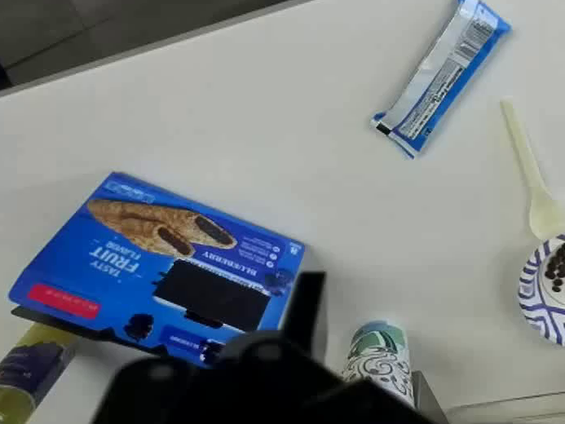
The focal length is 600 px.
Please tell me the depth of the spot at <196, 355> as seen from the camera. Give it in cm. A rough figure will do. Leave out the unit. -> 47
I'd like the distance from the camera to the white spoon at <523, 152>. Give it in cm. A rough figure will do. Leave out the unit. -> 50
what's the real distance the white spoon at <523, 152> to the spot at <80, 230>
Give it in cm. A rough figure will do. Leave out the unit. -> 39
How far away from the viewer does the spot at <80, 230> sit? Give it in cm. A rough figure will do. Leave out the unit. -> 55
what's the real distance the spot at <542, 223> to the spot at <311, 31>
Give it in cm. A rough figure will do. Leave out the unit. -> 27
